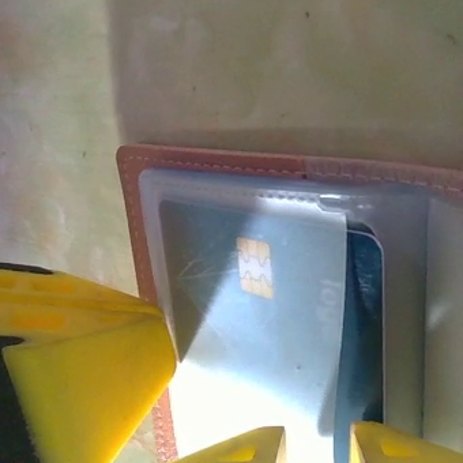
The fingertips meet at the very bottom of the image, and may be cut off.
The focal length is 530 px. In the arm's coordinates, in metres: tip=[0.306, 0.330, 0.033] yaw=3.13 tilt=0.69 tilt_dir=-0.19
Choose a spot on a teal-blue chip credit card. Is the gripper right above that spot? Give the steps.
Teal-blue chip credit card: pixel (259, 323)
Going straight down, the gripper lands at: (345, 426)
Offset right in the image ≈ -0.022 m
Offset up in the image ≈ 0.014 m
Image right, in the arm's axes = (cos(yaw), sin(yaw)) = (cos(3.13), sin(3.13)) = (-1.000, 0.012)
Image up, in the arm's axes = (-sin(yaw), cos(yaw)) = (-0.012, -1.000)
Move = offset right × image right + offset up × image up = -0.022 × (-1.000, 0.012) + 0.014 × (-0.012, -1.000) = (0.022, -0.014) m
New position = tip + move = (0.306, 0.330) + (0.022, -0.014) = (0.328, 0.316) m
Length of the move = √(0.022² + (-0.014)²) = 0.026 m
Lined up (within 0.02 m)? 0.026 ≥ 0.02, so no
